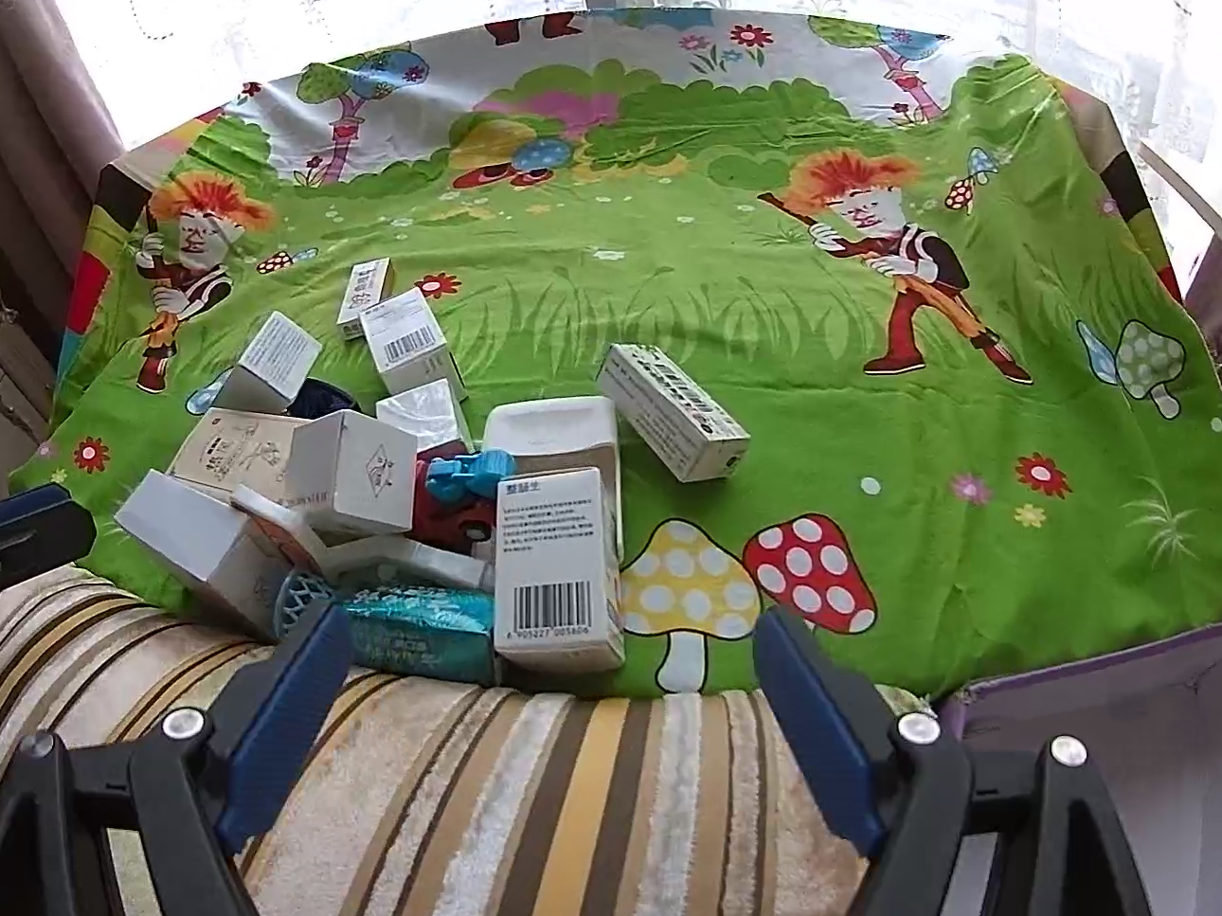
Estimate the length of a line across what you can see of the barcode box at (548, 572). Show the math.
Real span ≈ 4.3 cm
Opposite edges: (494, 577), (616, 568)
Span in pixels = √((616 − 494)² + (577 − 568)²) = 122 px
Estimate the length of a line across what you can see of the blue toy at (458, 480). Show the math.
Real span ≈ 3.8 cm
Opposite edges: (425, 486), (516, 470)
Span in pixels = √((516 − 425)² + (486 − 470)²) = 92 px
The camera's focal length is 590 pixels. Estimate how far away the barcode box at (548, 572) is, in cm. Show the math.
Distance = focal length × real span / span in pixels = 590 × 4.3 / 122 = 20.8 cm
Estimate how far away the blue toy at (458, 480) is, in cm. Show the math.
Distance = focal length × real span / span in pixels = 590 × 3.8 / 92 = 24.4 cm
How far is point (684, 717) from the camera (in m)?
0.162
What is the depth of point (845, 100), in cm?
43.0
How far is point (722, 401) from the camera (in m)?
0.290
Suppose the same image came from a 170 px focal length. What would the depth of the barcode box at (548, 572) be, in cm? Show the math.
Distance = focal length × real span / span in pixels = 170 × 4.3 / 122 = 6.0 cm
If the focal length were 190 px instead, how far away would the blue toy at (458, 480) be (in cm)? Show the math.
Distance = focal length × real span / span in pixels = 190 × 3.8 / 92 = 7.8 cm
